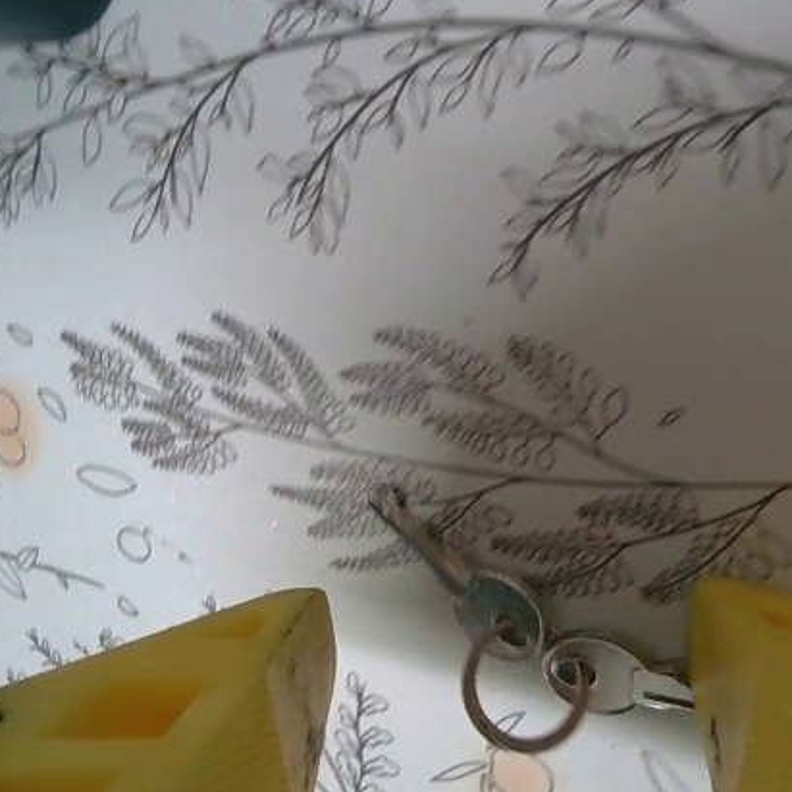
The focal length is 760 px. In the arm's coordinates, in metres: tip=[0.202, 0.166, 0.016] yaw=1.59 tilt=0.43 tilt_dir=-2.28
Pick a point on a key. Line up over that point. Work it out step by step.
Key: pixel (492, 598)
Going straight down, the gripper lands at: (525, 595)
Offset right in the image ≈ -0.005 m
Offset up in the image ≈ -0.001 m
Image right, in the arm's axes = (cos(yaw), sin(yaw)) = (cos(1.59), sin(1.59)) = (-0.019, 1.000)
Image up, in the arm's axes = (-sin(yaw), cos(yaw)) = (-1.000, -0.019)
Move = offset right × image right + offset up × image up = -0.005 × (-0.019, 1.000) + (-0.001) × (-1.000, -0.019) = (0.001, -0.005) m
Goal = tip + move = (0.202, 0.166) + (0.001, -0.005) = (0.203, 0.161) m
Length of the move = √(0.001² + (-0.005)²) = 0.005 m
Lined up already (within 0.02 m)? 0.005 < 0.02, so yes
